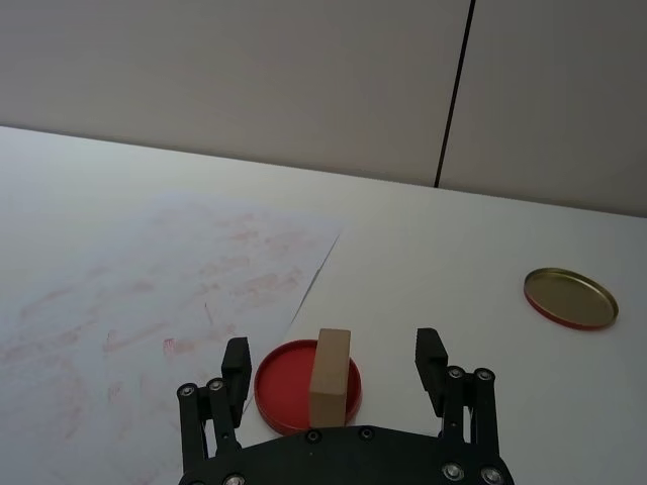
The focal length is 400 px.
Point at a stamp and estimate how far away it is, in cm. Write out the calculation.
Location: (331, 377)
Opposite edges: (311, 377), (346, 380)
Apparent span = √((346 − 311)² + (380 − 377)²) = 35 px
Real span ≈ 1.8 cm
Depth = focal length × real span / apparent span = 400 × 1.8 / 35 = 20.6 cm
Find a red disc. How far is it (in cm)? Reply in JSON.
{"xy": [278, 379], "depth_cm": 24.7}
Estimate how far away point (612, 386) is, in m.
0.254
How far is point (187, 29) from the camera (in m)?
0.435
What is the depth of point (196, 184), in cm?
45.2
